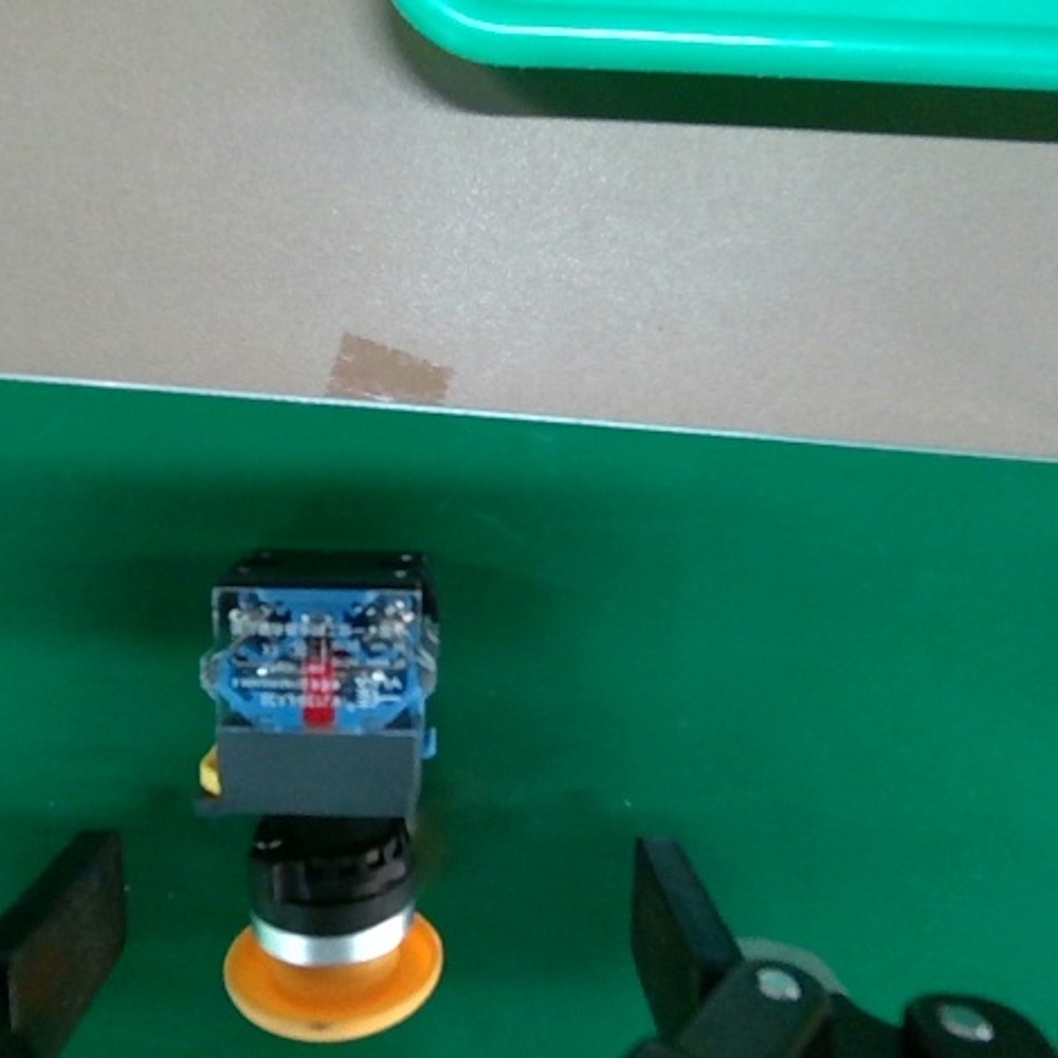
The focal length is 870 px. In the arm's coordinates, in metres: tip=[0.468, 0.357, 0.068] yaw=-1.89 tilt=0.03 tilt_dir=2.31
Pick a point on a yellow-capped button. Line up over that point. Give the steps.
Yellow-capped button: pixel (317, 767)
Spot straight below the gripper: (386, 859)
Gap right in the image ≈ -0.008 m
Gap up in the image ≈ 0.029 m
Image right, in the arm's axes = (cos(yaw), sin(yaw)) = (cos(-1.89), sin(-1.89)) = (-0.314, -0.949)
Image up, in the arm's axes = (-sin(yaw), cos(yaw)) = (0.949, -0.314)
Move = gap right * image right + gap up * image up = -0.008 * (-0.314, -0.949) + 0.029 * (0.949, -0.314) = (0.030, -0.002) m
Goal = tip + move = (0.468, 0.357) + (0.030, -0.002) = (0.498, 0.355) m
Distance to move = sqrt(0.030^2 + (-0.002)^2) = 0.030 m
Lined up already (within 0.02 m)? 0.030 >= 0.02, so no
